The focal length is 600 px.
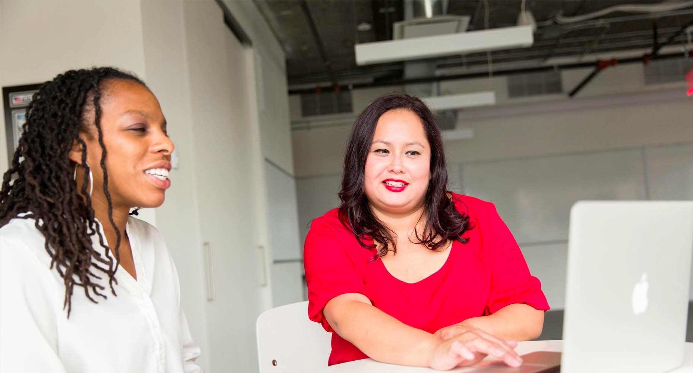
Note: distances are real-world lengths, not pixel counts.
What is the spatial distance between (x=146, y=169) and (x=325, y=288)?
0.55 meters

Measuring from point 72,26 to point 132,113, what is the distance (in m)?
1.71

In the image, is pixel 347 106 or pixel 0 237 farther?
pixel 347 106

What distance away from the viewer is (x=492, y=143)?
9.73 m

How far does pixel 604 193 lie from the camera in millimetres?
9484

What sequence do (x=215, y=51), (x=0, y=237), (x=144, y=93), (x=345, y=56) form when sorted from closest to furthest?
1. (x=0, y=237)
2. (x=144, y=93)
3. (x=215, y=51)
4. (x=345, y=56)

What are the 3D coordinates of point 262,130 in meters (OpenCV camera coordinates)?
(-0.77, -0.51, 5.51)

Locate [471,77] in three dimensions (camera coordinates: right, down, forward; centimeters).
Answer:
(188, -163, 897)

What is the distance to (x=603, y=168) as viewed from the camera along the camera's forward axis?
9.54 metres

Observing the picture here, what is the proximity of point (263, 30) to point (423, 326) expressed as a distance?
5.17 m

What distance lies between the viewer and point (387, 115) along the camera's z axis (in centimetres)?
178

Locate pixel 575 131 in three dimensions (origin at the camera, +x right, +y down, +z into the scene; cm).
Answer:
(368, -89, 964)

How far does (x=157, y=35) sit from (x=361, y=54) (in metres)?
1.85

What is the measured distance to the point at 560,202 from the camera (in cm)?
952

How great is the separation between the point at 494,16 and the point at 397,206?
246 inches

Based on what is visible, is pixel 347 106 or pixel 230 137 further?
pixel 347 106

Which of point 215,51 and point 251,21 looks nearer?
point 215,51

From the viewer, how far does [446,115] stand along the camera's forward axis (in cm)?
840

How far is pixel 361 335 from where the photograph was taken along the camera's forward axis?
4.52 feet

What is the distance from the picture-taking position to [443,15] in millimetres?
5559

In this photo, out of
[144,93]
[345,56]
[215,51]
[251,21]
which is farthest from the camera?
[345,56]

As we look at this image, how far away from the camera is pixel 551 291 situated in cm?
951

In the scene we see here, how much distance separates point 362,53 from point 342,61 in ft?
14.6
